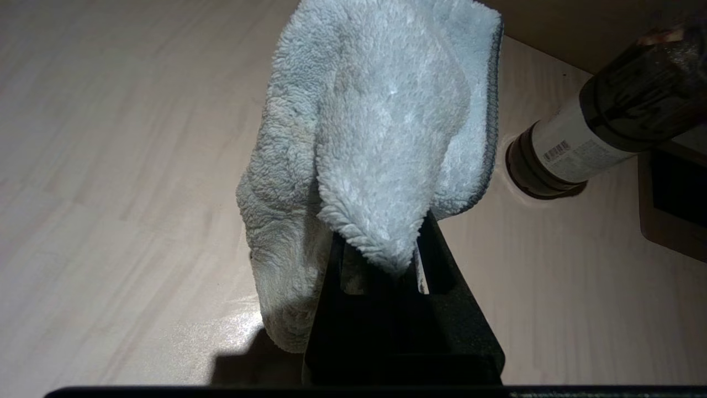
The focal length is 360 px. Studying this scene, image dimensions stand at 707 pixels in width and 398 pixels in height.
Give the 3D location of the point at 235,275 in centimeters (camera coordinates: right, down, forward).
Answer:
(-8.5, 5.3, 25.3)

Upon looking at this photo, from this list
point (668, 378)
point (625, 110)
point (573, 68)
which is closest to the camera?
point (625, 110)

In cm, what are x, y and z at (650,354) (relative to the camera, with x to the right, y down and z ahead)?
(25.3, 13.2, 30.1)

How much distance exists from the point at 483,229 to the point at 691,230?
0.234 meters

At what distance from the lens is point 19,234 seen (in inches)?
9.17

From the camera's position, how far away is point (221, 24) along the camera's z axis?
330mm

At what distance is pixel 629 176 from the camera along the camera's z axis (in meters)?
0.367

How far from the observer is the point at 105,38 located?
299 mm

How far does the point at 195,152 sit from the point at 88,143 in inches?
2.99

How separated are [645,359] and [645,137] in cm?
19.8

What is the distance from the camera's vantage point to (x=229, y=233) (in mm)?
262

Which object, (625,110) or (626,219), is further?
(626,219)

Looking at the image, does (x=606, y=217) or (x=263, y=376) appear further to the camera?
(x=606, y=217)

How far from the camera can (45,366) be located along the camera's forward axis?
21.2 cm

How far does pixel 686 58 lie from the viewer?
20.5 centimetres

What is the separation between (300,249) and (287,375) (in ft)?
0.499

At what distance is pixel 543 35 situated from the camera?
37.9 cm
